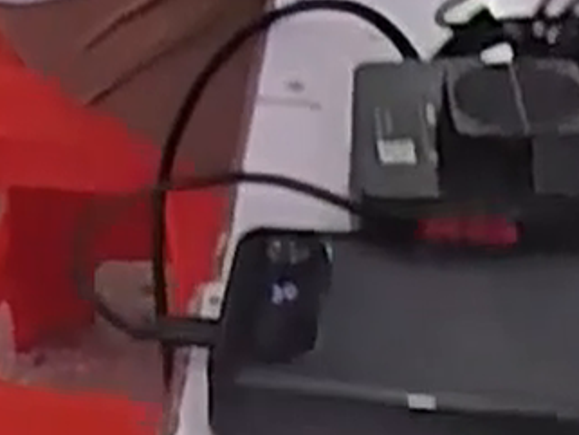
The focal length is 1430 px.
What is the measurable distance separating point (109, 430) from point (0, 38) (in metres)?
0.392

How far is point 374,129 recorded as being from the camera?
45.9cm

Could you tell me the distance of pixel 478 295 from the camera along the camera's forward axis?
402 mm

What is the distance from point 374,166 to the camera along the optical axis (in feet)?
1.430

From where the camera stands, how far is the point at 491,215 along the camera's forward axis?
1.381ft

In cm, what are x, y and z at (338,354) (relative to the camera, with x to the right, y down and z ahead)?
(1.2, 3.5, 37.1)

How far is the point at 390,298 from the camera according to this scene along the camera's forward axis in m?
0.399

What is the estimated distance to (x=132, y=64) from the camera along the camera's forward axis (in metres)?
1.030

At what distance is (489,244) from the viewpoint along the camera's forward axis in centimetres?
41.5

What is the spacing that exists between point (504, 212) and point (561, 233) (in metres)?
0.017

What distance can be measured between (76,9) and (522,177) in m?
0.672

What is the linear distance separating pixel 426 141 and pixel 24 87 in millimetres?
732

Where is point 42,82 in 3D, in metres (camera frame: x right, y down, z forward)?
(-0.190, -0.104, 1.095)

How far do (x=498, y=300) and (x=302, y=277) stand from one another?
54 millimetres

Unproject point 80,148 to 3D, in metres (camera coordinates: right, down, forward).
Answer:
(-0.163, -0.054, 1.113)

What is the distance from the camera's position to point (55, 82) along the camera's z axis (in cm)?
108.5

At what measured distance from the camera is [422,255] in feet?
1.365
